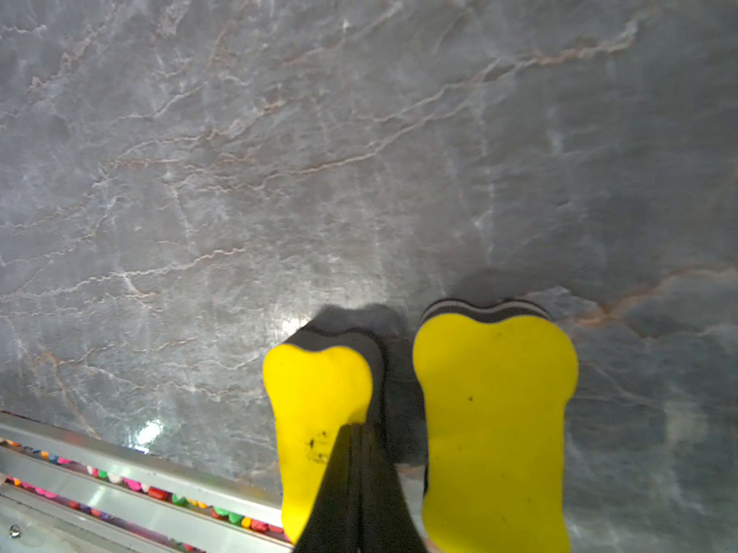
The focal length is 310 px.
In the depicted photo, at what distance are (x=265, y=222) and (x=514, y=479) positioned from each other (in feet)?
0.351

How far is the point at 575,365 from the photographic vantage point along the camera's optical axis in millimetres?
75

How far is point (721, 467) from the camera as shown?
9.0cm

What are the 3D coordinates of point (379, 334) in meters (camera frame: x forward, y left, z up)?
(0.111, -0.004, -0.019)

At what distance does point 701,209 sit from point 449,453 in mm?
86

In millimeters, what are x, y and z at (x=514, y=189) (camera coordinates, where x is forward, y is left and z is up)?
(91, -42, 24)

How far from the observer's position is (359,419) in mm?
91

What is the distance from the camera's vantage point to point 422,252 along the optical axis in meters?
0.102

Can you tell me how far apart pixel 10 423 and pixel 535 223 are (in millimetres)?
318

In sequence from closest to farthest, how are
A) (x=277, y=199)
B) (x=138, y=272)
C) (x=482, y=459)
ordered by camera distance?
(x=482, y=459) → (x=277, y=199) → (x=138, y=272)

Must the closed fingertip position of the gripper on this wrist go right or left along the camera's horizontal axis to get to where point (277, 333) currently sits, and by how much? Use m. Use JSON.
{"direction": "left", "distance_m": 0.033}

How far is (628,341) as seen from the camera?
0.091 m

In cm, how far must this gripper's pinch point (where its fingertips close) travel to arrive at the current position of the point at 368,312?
3.9

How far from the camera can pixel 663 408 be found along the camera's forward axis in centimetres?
9.1

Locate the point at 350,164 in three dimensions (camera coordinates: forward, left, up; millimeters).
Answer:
(103, 6, 35)

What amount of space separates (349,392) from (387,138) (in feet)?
0.241

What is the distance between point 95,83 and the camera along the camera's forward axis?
126 mm

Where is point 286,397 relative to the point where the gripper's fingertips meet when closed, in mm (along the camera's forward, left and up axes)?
(1, 22, 13)

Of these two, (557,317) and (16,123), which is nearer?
(557,317)

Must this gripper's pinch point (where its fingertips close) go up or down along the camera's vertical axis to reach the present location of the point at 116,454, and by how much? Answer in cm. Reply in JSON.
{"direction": "down", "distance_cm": 4.4}

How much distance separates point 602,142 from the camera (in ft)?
0.275

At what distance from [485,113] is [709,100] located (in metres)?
0.050

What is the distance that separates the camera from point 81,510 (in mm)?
199

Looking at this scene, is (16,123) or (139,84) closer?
(139,84)

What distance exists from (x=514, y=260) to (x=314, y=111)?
0.257 feet

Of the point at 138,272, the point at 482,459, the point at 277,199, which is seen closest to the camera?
the point at 482,459

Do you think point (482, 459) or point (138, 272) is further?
point (138, 272)
